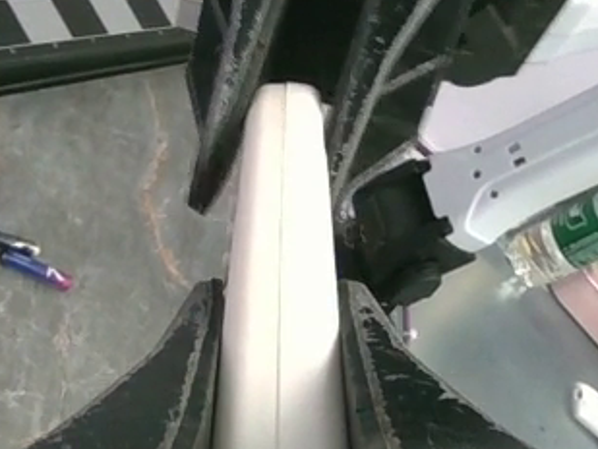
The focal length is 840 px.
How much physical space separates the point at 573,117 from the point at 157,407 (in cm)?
49.4

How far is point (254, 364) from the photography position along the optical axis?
10.5 centimetres

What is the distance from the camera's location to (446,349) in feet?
2.581

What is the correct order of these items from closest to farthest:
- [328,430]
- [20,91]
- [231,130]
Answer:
[328,430]
[231,130]
[20,91]

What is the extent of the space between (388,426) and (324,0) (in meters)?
0.165

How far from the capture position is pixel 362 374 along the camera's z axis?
98 mm

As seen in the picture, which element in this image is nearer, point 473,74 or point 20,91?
point 473,74

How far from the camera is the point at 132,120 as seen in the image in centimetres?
62.8

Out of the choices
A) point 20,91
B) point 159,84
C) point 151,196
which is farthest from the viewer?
point 159,84

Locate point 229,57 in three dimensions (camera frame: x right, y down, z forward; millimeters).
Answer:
(-15, -36, 178)

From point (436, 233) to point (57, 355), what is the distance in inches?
10.09

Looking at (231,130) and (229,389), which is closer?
(229,389)

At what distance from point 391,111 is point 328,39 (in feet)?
0.090

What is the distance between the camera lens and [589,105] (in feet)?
1.747

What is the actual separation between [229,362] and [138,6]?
0.570 m

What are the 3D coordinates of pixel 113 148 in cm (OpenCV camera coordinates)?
(-13.4, -5.5, 60.0)

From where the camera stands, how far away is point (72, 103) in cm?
59.1

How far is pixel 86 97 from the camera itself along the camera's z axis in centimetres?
60.2

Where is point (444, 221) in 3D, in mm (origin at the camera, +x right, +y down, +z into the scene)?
(98, -2, 568)

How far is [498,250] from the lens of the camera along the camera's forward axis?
0.954 metres

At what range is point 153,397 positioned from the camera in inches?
3.61

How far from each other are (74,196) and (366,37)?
1.334 feet
